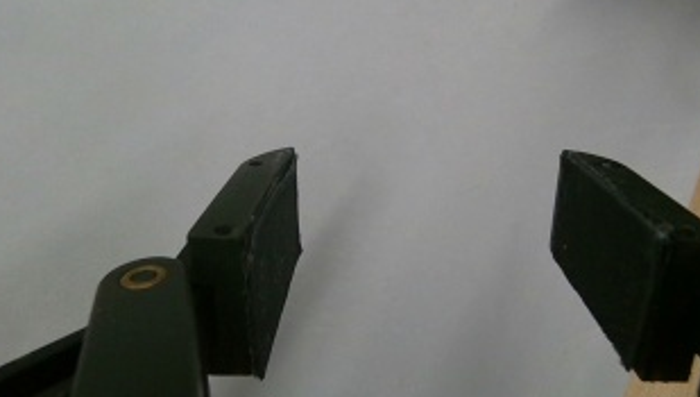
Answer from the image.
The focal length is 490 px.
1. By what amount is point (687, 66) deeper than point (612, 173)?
Around 11.8 centimeters.
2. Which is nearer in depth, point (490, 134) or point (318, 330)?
Point (318, 330).
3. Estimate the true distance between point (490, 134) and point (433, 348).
Around 7.8 centimeters.
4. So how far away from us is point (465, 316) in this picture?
Around 15.7 centimeters.
